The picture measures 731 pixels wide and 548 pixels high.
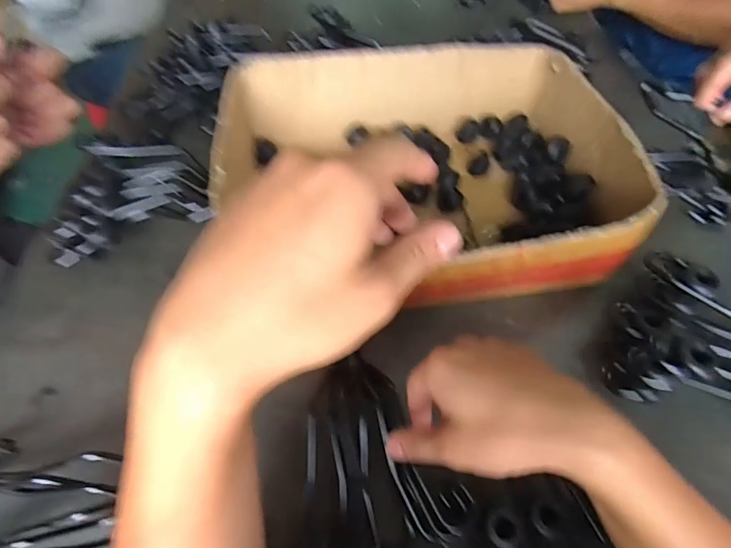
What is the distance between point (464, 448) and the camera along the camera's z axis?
0.251m

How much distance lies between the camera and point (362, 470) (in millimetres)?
342

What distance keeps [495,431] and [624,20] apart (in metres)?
1.035

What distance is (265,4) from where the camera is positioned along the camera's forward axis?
925 millimetres

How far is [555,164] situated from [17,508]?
2.170 feet

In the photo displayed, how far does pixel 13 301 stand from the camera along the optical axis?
440mm

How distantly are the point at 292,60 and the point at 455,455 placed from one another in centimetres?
48.3

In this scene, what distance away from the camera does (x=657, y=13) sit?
0.746 metres

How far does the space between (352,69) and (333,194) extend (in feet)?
1.463

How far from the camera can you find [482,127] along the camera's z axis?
0.605 m

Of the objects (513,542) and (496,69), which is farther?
(496,69)

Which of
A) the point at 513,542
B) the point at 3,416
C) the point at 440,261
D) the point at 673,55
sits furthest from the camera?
the point at 673,55

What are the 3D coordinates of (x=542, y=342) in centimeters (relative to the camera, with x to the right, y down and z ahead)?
(18.5, 7.1, 43.6)

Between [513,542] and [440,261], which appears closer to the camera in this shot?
[440,261]

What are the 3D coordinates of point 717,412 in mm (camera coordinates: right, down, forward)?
(325, 128, 385)

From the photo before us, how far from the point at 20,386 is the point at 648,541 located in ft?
1.755

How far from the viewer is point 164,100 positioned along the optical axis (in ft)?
2.159

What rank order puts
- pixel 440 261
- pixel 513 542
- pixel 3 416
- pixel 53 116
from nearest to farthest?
pixel 440 261 < pixel 513 542 < pixel 3 416 < pixel 53 116

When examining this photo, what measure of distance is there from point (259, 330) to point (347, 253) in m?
0.045

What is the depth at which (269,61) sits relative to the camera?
50.9 cm

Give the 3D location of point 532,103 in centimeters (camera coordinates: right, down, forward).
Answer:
(24.0, -24.5, 59.8)

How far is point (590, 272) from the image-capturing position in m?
0.459

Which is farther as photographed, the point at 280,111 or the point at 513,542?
the point at 280,111
